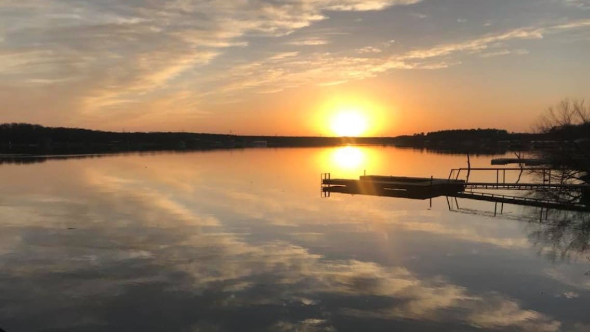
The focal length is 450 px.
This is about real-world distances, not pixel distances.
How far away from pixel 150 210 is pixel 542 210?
927 inches

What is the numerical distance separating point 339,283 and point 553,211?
826 inches

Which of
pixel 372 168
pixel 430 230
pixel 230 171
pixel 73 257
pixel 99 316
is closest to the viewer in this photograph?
pixel 99 316

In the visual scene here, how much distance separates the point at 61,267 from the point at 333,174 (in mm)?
44351

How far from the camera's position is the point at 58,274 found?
1369cm

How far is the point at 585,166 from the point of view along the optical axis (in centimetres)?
3384

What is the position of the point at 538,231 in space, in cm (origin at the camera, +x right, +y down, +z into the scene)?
(1119, 300, 2089)

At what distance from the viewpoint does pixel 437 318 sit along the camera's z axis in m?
10.3

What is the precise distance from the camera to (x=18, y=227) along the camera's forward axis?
20719 mm

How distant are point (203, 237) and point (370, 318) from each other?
33.1 feet

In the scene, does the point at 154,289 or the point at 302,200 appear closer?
the point at 154,289

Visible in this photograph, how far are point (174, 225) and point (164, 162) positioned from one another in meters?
57.0

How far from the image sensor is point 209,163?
3002 inches

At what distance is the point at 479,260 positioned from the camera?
15.3 meters

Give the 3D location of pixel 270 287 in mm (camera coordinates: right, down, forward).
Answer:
(-659, 3323, 12391)

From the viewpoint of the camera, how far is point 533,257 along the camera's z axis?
1589 cm

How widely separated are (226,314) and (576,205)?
27.4 meters

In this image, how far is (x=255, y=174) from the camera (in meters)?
53.2

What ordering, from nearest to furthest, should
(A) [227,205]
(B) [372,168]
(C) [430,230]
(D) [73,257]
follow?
(D) [73,257], (C) [430,230], (A) [227,205], (B) [372,168]

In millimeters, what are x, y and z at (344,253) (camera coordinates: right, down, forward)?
(1739, 3102, 16094)

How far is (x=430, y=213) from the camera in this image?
26031 millimetres

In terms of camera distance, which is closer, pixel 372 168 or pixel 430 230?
pixel 430 230

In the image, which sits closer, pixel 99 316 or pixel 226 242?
pixel 99 316
